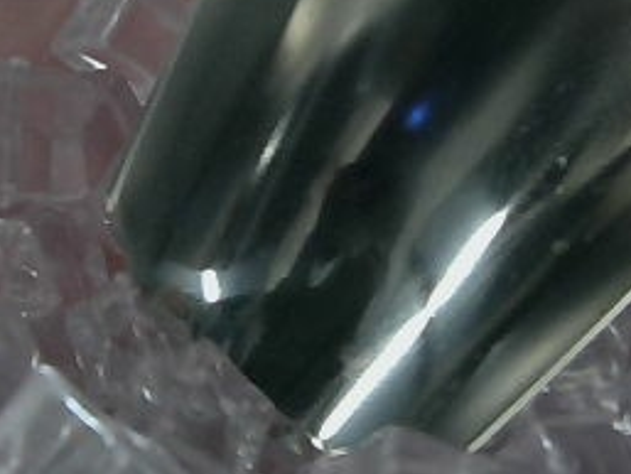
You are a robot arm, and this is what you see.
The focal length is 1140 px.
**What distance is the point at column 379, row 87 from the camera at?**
about 15.7 cm

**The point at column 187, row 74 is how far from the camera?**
about 17.5 cm

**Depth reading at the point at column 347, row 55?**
about 15.7 cm

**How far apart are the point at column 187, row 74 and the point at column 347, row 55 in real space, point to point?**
about 3.0 cm

